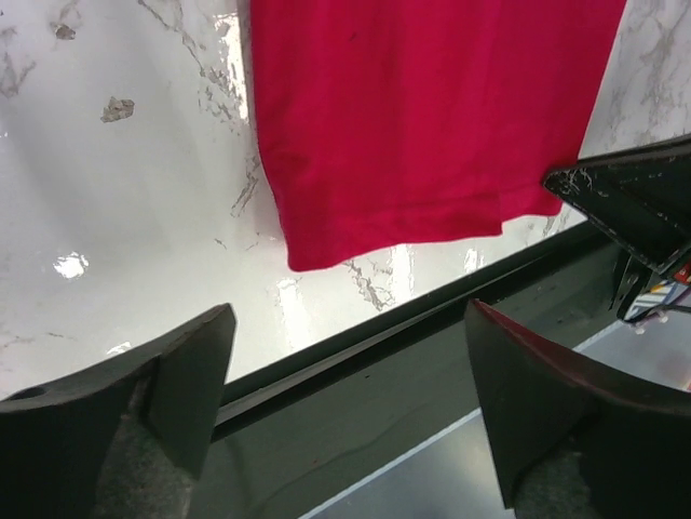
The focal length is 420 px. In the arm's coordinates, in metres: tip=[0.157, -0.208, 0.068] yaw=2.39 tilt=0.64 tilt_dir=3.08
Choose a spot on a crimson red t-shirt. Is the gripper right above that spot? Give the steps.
Crimson red t-shirt: at (416, 119)
Going straight down, the gripper lands at: (288, 253)
Error right in the picture ≈ 0.068 m
Error up in the picture ≈ 0.052 m
Picture right, in the arm's axes = (cos(yaw), sin(yaw)) = (cos(2.39), sin(2.39)) = (-0.731, 0.683)
Picture up, in the arm's axes = (-sin(yaw), cos(yaw)) = (-0.683, -0.731)
Move = error right × picture right + error up × picture up = 0.068 × (-0.731, 0.683) + 0.052 × (-0.683, -0.731) = (-0.085, 0.008) m
Target = tip + move = (0.157, -0.208) + (-0.085, 0.008) = (0.072, -0.200) m
Distance to move = √((-0.085)² + 0.008²) = 0.085 m
Lined up (within 0.02 m)? 0.085 ≥ 0.02, so no
